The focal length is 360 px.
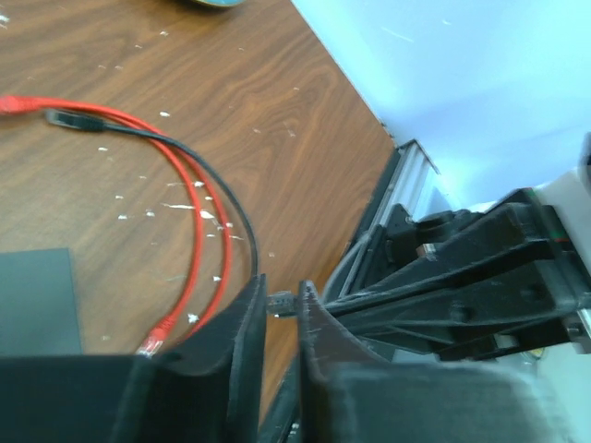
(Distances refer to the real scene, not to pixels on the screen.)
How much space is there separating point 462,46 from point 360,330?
59.1cm

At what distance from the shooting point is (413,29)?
0.621 m

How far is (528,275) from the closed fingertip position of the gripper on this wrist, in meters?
0.109

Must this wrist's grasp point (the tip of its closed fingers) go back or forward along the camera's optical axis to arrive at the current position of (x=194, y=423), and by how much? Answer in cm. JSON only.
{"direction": "back", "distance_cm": 9.4}

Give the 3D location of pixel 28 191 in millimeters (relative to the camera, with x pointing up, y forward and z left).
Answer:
(26, 285, 219)

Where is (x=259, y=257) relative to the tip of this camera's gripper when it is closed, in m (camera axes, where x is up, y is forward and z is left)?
(-0.013, 0.270, 0.040)

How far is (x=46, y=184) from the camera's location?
29.5 cm

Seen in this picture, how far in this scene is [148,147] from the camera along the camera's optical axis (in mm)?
364

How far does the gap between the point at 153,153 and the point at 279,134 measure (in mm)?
186

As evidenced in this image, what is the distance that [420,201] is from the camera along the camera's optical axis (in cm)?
70.2

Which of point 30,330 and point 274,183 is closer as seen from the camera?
point 30,330

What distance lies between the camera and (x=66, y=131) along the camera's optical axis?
12.49 inches

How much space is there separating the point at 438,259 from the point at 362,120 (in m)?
0.511

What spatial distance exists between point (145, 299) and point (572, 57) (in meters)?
0.688

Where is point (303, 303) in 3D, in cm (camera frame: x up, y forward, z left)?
(-2.4, 11.0, -0.1)

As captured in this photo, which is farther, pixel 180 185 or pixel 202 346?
pixel 180 185

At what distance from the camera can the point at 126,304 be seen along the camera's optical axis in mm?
310

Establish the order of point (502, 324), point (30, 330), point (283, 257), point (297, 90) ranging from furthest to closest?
point (297, 90)
point (283, 257)
point (30, 330)
point (502, 324)

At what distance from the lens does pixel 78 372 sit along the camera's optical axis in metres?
0.032

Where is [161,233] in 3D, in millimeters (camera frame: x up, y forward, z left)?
(-8, 348, 136)

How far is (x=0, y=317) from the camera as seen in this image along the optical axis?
0.235 m

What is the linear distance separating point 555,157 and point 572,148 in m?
0.029

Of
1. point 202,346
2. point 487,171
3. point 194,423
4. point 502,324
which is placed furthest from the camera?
point 487,171

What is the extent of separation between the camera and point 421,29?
61.5 cm

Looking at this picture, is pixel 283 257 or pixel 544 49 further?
pixel 544 49

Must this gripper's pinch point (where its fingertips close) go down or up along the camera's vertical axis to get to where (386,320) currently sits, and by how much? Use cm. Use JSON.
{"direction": "down", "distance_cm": 2.7}

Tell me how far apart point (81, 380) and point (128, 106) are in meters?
0.390
